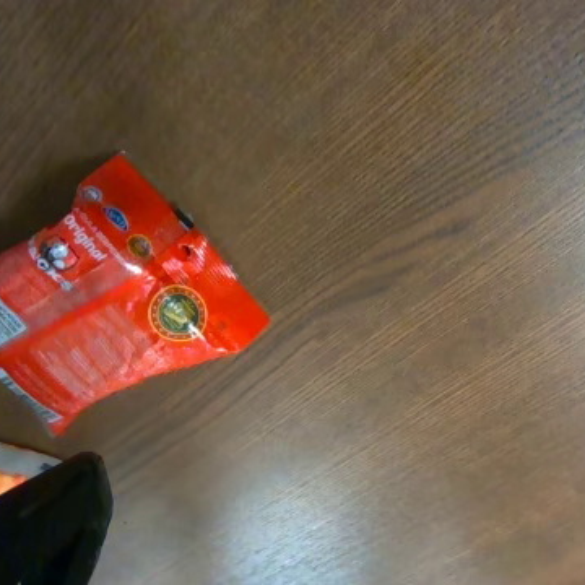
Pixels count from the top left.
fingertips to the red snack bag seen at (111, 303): 8.0 inches
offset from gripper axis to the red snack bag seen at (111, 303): left by 4.8 inches and down by 1.6 inches
